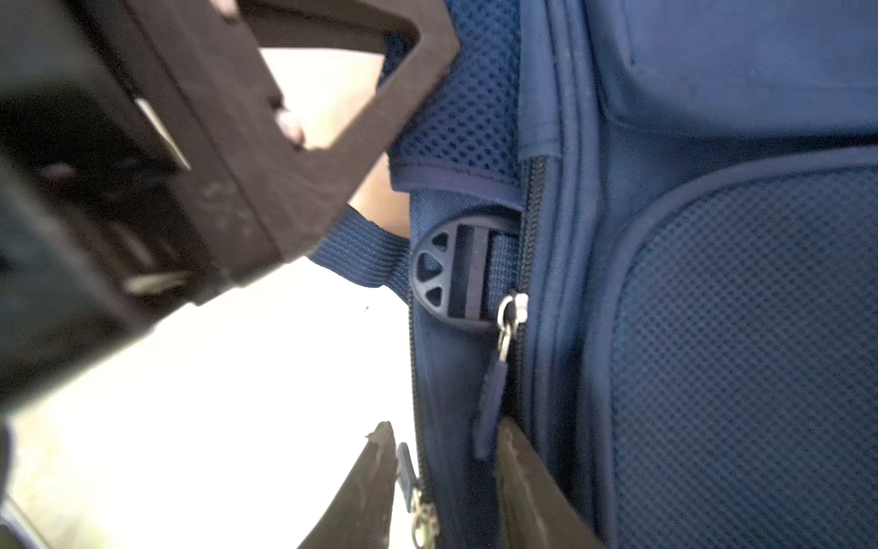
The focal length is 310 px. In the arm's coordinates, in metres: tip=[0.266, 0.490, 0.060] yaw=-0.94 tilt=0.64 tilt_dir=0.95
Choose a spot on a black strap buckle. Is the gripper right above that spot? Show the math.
Black strap buckle: at (447, 275)
Where the gripper would land: (441, 446)
Offset right in the picture ≈ 0.002 m
Offset up in the picture ≈ 0.050 m
Picture right, in the arm's axes = (cos(yaw), sin(yaw)) = (cos(-0.94), sin(-0.94)) = (0.590, -0.808)
Picture up, in the arm's axes = (-sin(yaw), cos(yaw)) = (0.808, 0.590)
Move = offset right * picture right + offset up * picture up = 0.002 * (0.590, -0.808) + 0.050 * (0.808, 0.590) = (0.042, 0.028) m
Goal = tip + move = (0.266, 0.490) + (0.042, 0.028) = (0.308, 0.518) m
Distance to move = sqrt(0.042^2 + 0.028^2) = 0.050 m
Lined up (within 0.02 m)? 0.050 >= 0.02, so no
